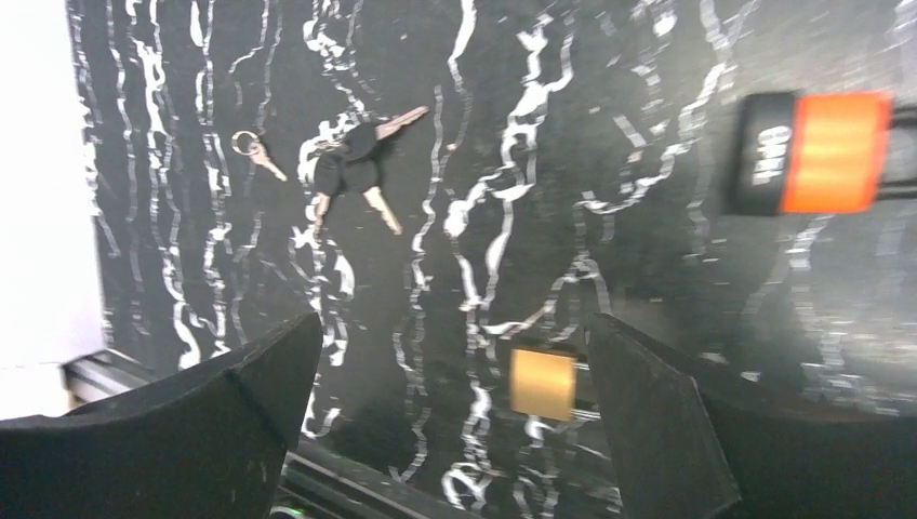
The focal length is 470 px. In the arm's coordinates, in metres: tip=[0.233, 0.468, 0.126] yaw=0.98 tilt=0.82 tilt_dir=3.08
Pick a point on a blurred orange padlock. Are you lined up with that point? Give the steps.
Blurred orange padlock: at (822, 150)
Going straight down, the gripper lands at: (550, 266)
Error right in the image ≈ 0.103 m
Error up in the image ≈ 0.055 m
Image right, in the arm's axes = (cos(yaw), sin(yaw)) = (cos(0.98), sin(0.98)) = (0.557, 0.830)
Image up, in the arm's axes = (-sin(yaw), cos(yaw)) = (-0.830, 0.557)
Move = error right × image right + error up × image up = 0.103 × (0.557, 0.830) + 0.055 × (-0.830, 0.557) = (0.012, 0.116) m
Target = tip + move = (0.233, 0.468) + (0.012, 0.116) = (0.245, 0.584) m
Distance to move = √(0.012² + 0.116²) = 0.117 m
Lined up (within 0.02 m)? 0.117 ≥ 0.02, so no
